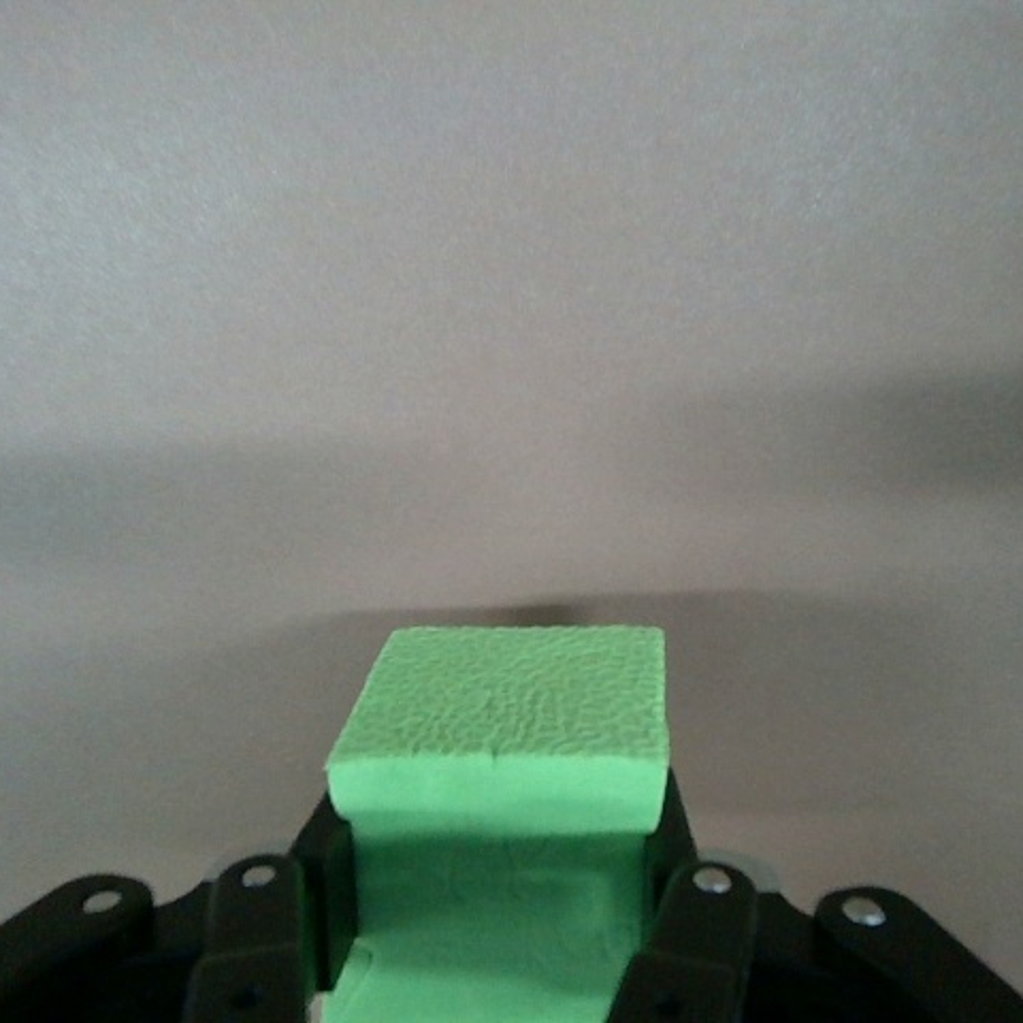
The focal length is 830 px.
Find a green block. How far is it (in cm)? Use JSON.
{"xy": [501, 755], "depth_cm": 13.2}
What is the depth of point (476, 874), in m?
0.136
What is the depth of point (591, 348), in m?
0.209
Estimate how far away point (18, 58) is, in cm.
19.2
